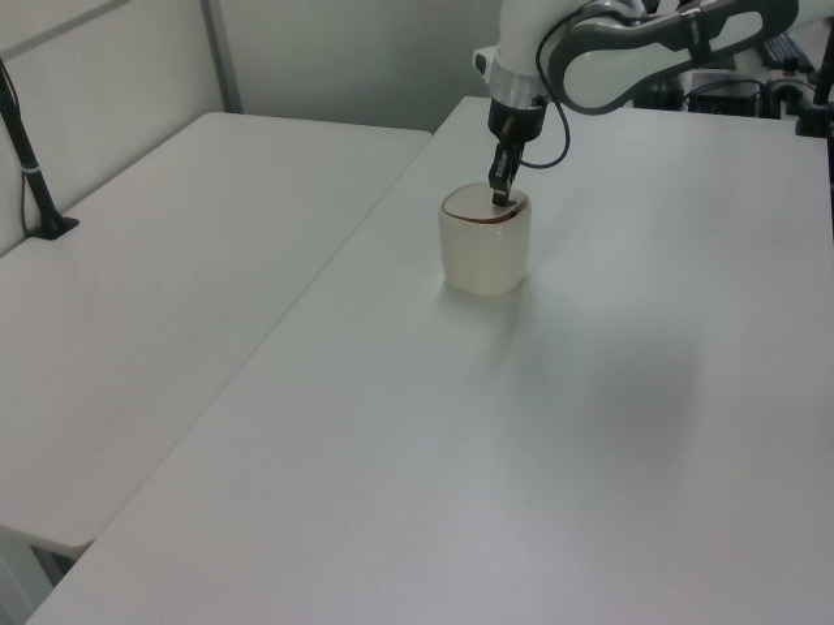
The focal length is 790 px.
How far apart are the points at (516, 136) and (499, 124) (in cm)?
2.7
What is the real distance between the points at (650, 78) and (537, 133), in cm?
21.9
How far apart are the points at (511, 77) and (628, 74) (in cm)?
17.4
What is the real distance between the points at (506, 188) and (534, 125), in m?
0.10
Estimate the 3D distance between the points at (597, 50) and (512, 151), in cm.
23.4
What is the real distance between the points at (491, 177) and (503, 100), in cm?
11.0
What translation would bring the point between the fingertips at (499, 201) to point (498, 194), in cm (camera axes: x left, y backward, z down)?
0.5, 2.5, -0.6
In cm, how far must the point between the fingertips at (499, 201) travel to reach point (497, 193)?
2.8
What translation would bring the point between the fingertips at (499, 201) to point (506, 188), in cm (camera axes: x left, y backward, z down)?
-0.2, 6.9, -0.9
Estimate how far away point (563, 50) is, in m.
0.89
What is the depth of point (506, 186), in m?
1.11
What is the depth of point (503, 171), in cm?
108.5
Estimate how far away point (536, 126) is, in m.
1.06
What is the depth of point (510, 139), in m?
1.06
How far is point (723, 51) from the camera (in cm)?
84.3
